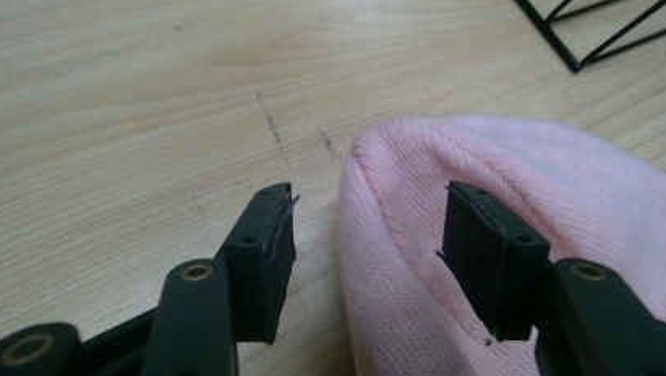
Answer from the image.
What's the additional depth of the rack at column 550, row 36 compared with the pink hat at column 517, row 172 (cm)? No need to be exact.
Close to 6 centimetres.
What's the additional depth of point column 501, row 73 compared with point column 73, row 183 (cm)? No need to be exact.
Close to 4 centimetres.
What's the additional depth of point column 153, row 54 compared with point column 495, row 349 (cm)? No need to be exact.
Close to 6 centimetres.
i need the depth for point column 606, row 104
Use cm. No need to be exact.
19 centimetres or so.
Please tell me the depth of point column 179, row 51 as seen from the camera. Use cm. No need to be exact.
About 18 centimetres.
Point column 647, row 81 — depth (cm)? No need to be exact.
That's 19 centimetres.
